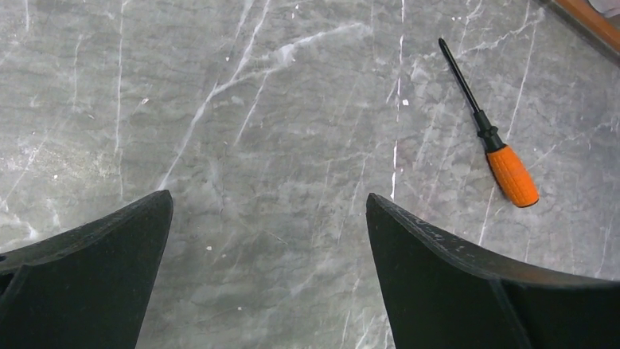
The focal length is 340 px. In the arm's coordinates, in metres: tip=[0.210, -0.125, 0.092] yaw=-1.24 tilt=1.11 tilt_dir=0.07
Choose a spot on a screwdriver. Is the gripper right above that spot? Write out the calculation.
Screwdriver: pixel (511, 174)
Spot straight below the gripper: (212, 204)
Offset right in the picture ≈ 0.287 m
Offset up in the picture ≈ 0.036 m
Picture right, in the arm's axes = (cos(yaw), sin(yaw)) = (cos(-1.24), sin(-1.24)) = (0.325, -0.946)
Picture up, in the arm's axes = (-sin(yaw), cos(yaw)) = (0.946, 0.325)
Move = offset right × picture right + offset up × picture up = 0.287 × (0.325, -0.946) + 0.036 × (0.946, 0.325) = (0.127, -0.260) m
Target = tip + move = (0.210, -0.125) + (0.127, -0.260) = (0.337, -0.385) m
Distance to move = √(0.127² + (-0.260)²) = 0.289 m
Lined up (within 0.02 m)? 0.289 ≥ 0.02, so no
